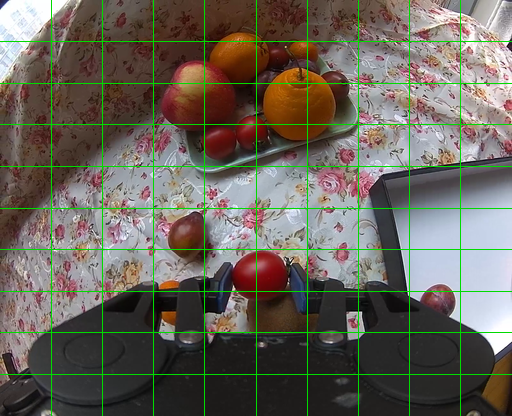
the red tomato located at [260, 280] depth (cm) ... 12.1
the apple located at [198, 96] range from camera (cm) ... 18.2
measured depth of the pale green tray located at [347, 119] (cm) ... 22.1
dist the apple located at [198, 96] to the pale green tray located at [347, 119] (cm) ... 14.6
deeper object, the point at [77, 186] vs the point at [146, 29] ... point at [77, 186]
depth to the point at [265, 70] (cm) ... 22.4
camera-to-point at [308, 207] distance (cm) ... 20.5
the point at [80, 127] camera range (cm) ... 23.5
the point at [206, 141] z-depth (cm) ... 20.8
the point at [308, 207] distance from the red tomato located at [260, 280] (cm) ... 10.1
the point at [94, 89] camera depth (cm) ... 20.3
